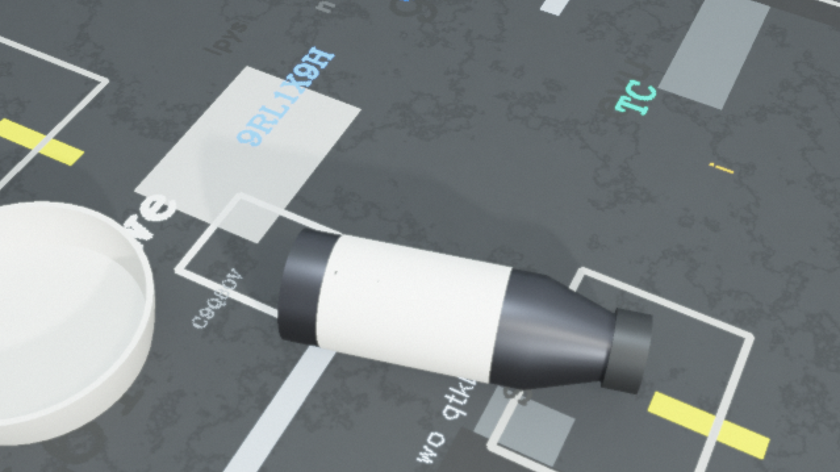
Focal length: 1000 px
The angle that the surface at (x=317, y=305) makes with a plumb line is 40°.
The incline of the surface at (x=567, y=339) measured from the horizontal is 39°.
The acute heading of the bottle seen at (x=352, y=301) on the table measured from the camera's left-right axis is 14°.
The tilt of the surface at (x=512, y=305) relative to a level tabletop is 13°.
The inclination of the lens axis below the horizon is 51°.
